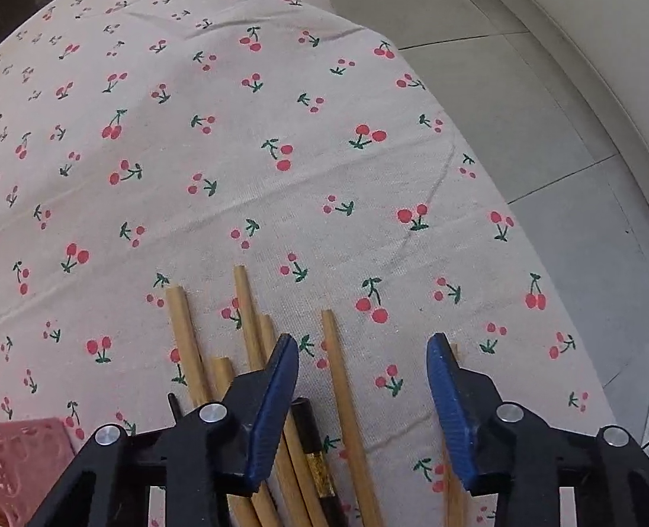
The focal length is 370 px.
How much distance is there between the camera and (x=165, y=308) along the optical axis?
142mm

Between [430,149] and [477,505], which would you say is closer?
[477,505]

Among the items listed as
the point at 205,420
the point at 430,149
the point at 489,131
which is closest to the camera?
the point at 205,420

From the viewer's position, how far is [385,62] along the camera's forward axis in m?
0.176

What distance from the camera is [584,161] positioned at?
1.496 feet

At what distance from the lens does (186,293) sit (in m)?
0.143

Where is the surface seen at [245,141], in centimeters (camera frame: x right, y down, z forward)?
(-3.7, -5.5, 15.8)

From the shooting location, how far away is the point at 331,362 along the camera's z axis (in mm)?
137

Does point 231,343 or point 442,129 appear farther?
point 442,129

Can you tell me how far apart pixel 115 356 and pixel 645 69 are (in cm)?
64.8

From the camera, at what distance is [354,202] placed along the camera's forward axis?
0.153 meters

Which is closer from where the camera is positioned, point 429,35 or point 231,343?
point 231,343

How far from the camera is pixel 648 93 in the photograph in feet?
1.068

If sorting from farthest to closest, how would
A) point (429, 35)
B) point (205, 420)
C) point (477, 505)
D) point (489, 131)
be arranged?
point (429, 35) > point (489, 131) > point (477, 505) > point (205, 420)

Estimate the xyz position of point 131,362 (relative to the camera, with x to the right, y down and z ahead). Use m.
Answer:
(-0.083, 0.042, 0.136)

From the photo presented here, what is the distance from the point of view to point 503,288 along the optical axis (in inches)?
5.68

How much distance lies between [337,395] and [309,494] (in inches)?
1.67

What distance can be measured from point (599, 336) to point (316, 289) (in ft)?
1.523

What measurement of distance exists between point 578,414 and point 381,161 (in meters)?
0.152

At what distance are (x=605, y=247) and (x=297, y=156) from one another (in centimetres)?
50.1

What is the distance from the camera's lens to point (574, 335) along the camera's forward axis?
0.141 meters

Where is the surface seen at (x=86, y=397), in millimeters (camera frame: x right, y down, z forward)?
(-109, 60, 132)

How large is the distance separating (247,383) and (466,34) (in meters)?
0.657
